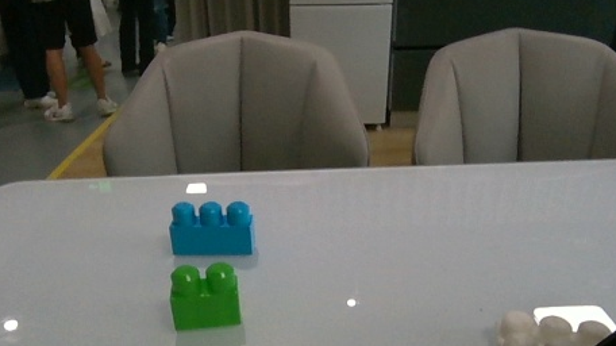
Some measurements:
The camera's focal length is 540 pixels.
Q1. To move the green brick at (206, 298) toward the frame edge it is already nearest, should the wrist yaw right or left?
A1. right

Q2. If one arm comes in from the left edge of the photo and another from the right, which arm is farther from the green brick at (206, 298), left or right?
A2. right

